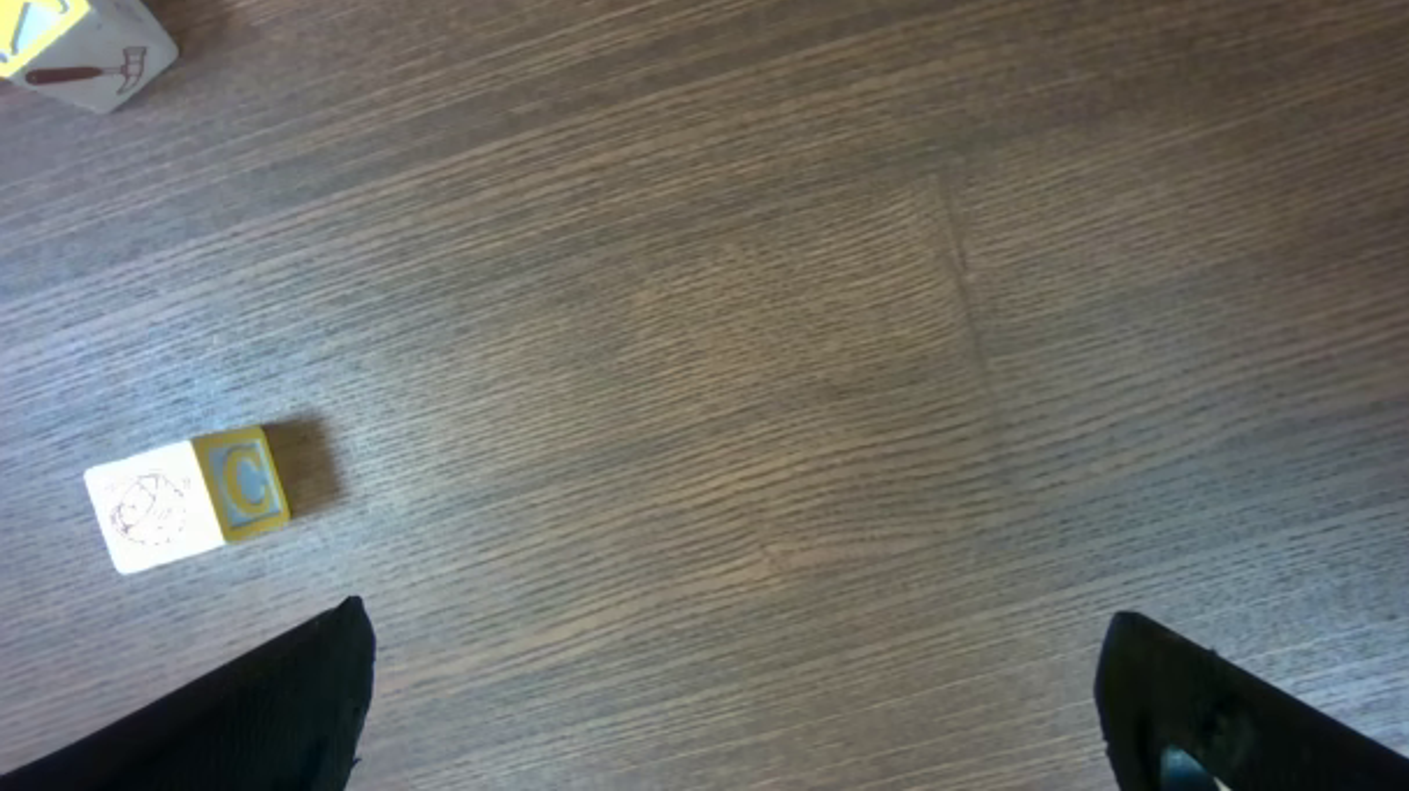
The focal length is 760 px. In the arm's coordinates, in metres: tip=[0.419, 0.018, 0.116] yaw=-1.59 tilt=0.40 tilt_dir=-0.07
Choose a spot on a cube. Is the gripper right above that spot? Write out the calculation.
Cube: at (189, 497)
Spot straight below the gripper: (728, 478)
Offset right in the image: about -0.140 m
Offset up in the image: about -0.002 m
Image right, in the arm's axes = (cos(yaw), sin(yaw)) = (cos(-1.59), sin(-1.59)) = (-0.019, -1.000)
Image up, in the arm's axes = (-sin(yaw), cos(yaw)) = (1.000, -0.019)
Move = offset right * image right + offset up * image up = -0.140 * (-0.019, -1.000) + (-0.002) * (1.000, -0.019) = (0.001, 0.140) m
Goal = tip + move = (0.419, 0.018) + (0.001, 0.140) = (0.420, 0.158) m
Length of the move = sqrt(0.001^2 + 0.140^2) = 0.140 m
Lined up (within 0.02 m)? 0.140 >= 0.02, so no
